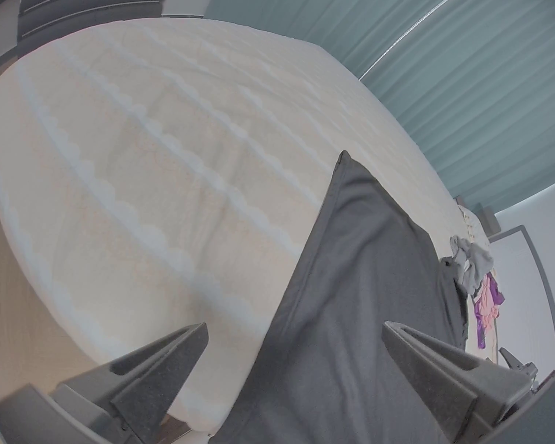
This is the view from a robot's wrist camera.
point x=230, y=223 vs point x=385, y=280 closest	point x=230, y=223
nearer of point x=224, y=268 and point x=195, y=148	point x=224, y=268
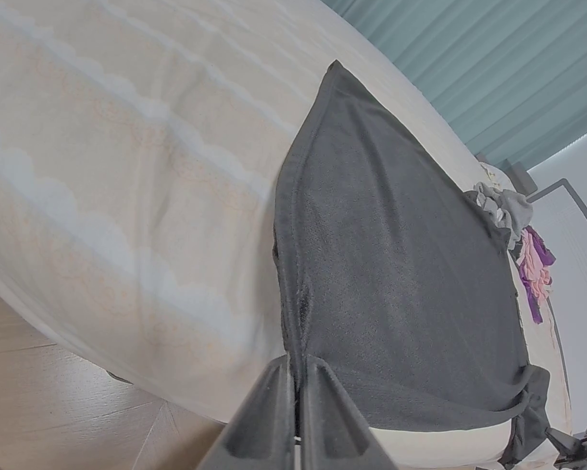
point x=371, y=135 vs point x=74, y=203 closest	point x=74, y=203
nearer of point x=329, y=102 and point x=339, y=191	point x=339, y=191
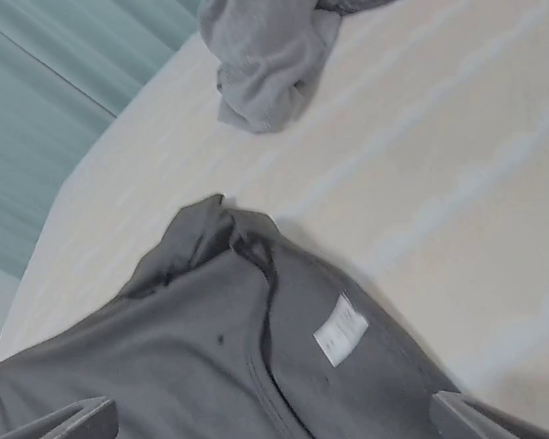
point x=422, y=345 vs point x=179, y=147 closest	point x=422, y=345
nearer of point x=237, y=288 and point x=280, y=369	point x=280, y=369
